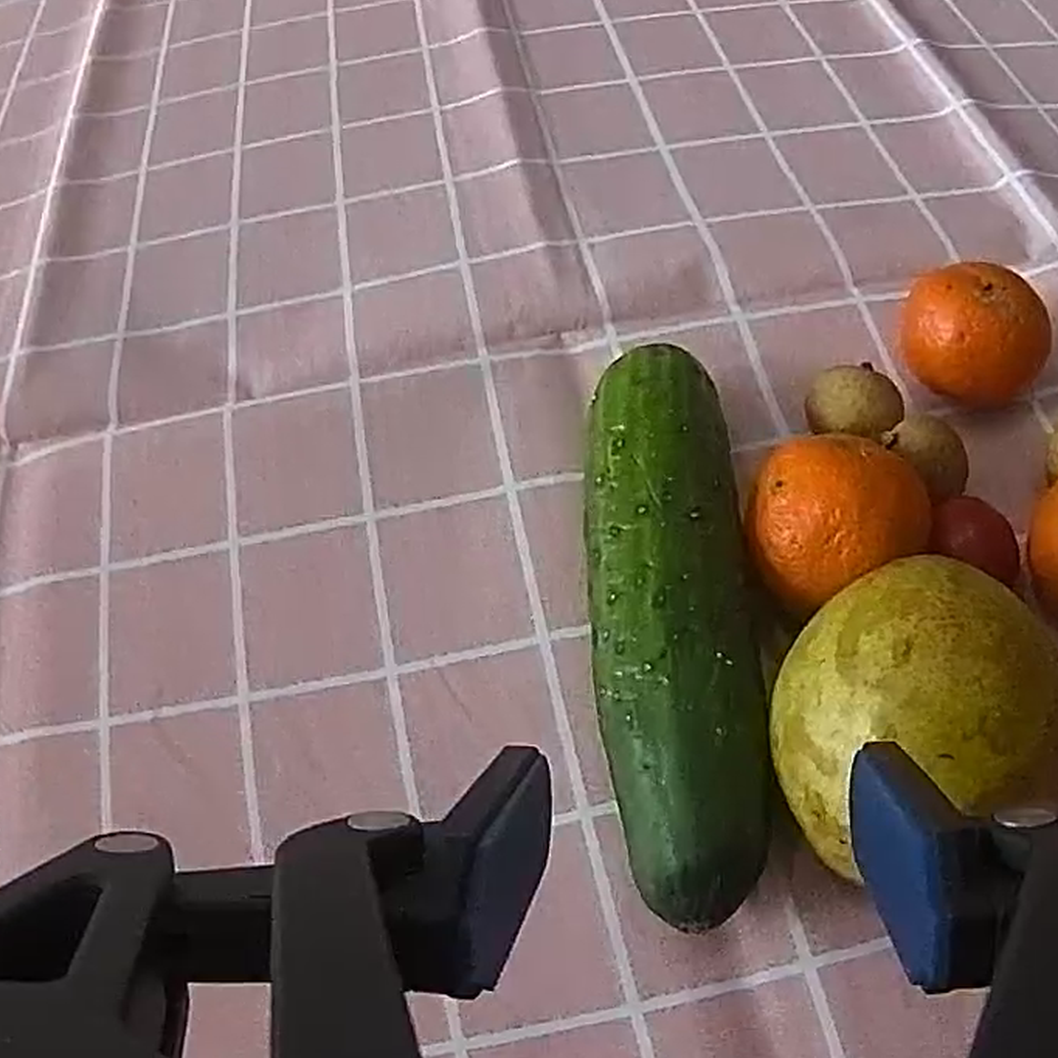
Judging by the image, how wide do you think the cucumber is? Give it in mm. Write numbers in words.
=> Thirty-six millimetres.
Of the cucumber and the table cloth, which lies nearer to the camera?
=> The cucumber.
